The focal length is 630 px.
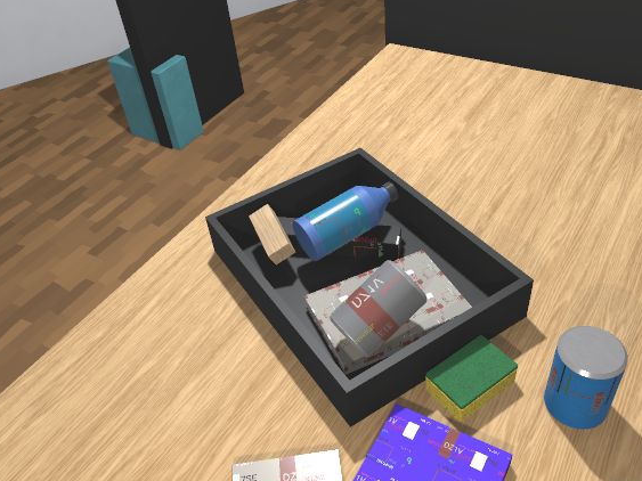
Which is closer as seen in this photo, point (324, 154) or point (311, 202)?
point (311, 202)

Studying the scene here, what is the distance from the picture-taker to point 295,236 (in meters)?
1.000

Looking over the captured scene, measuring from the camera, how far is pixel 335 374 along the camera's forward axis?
0.755m

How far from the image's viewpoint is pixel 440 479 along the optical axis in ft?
2.306

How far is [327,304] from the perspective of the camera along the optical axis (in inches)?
35.55

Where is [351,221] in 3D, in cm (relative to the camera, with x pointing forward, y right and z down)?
(93.6, 4.6, -2.8)

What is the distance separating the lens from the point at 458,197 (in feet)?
3.584

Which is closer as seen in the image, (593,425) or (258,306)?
(593,425)

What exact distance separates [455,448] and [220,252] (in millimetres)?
477

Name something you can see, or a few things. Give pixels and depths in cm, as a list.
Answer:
- block (271, 234): 96.9 cm
- sponge (470, 377): 78.2 cm
- bottle (342, 219): 93.2 cm
- box (429, 466): 71.5 cm

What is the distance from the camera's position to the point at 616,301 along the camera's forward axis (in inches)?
35.23

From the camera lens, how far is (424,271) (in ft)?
3.064

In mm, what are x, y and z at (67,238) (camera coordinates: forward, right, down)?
(2105, -848, -6)

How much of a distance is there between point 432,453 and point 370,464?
7.3 cm

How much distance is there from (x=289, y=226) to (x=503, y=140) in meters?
0.473

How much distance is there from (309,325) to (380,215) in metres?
0.199

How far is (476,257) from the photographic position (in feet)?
2.989

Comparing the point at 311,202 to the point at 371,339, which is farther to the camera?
the point at 311,202
